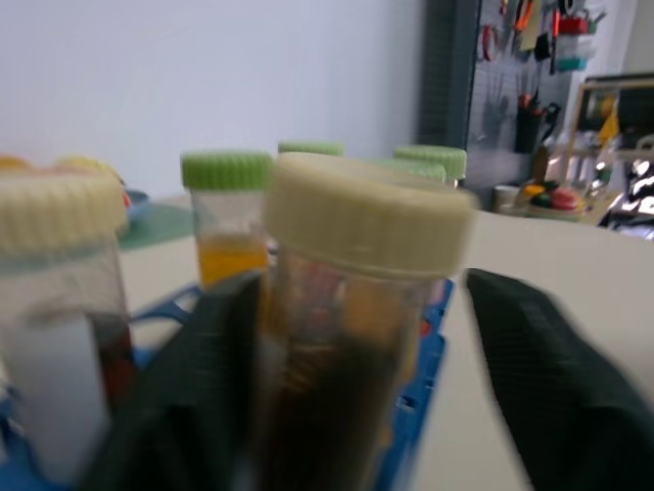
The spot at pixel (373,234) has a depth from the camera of 63mm.
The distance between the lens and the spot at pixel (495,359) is 81mm.
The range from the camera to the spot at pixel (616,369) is 64mm.
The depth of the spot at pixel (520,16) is 1102mm.
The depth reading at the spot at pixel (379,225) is 62mm.
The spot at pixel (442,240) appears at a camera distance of 66mm.
